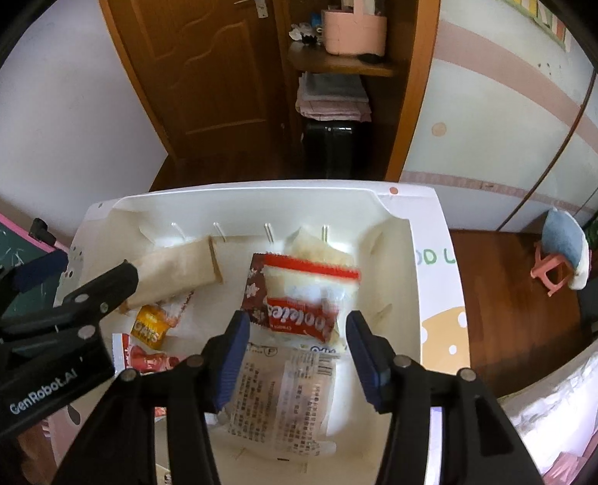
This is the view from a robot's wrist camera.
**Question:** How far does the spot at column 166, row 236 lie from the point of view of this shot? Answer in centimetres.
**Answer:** approximately 27.7 centimeters

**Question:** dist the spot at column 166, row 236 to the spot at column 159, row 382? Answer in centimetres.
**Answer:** approximately 25.5 centimeters

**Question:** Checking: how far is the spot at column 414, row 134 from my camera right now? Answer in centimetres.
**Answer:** approximately 58.6 centimeters

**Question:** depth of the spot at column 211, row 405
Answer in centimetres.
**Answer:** approximately 5.9 centimeters

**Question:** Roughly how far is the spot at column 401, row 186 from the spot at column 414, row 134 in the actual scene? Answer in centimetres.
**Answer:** approximately 42.4 centimeters

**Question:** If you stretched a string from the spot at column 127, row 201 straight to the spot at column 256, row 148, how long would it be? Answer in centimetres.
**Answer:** approximately 127.6 centimeters

